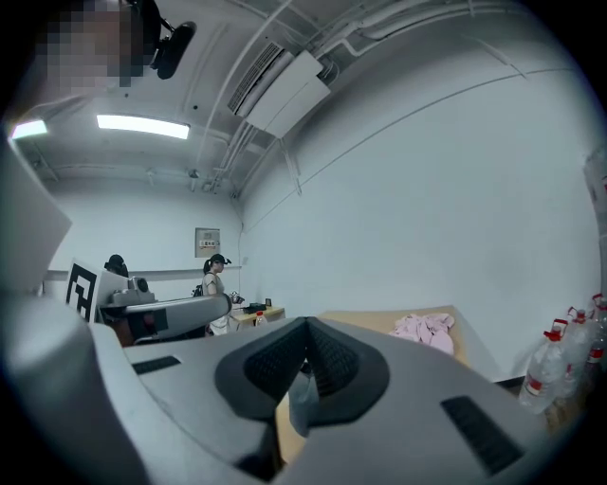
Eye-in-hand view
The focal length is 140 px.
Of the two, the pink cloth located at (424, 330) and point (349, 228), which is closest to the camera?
I'd say the pink cloth located at (424, 330).
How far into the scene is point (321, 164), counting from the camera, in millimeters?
Depth: 1411 mm.
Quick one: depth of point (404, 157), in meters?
I'd say 0.846 m.
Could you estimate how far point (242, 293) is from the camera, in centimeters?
Around 275.6 cm.
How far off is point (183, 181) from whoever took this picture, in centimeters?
Around 214.5 cm.
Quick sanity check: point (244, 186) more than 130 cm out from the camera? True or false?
true
